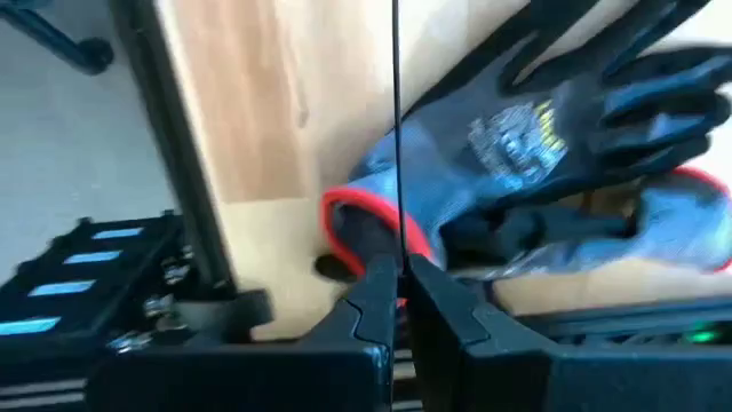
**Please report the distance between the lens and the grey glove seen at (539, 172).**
Its depth is about 7.5 in.

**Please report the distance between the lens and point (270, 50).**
Its depth is about 6.9 in.

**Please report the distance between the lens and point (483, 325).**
Its depth is about 2.5 in.

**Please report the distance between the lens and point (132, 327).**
Its depth is about 11.7 in.

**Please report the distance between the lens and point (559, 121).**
Its depth is about 7.3 in.

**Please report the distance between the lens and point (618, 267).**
Its depth is about 9.9 in.

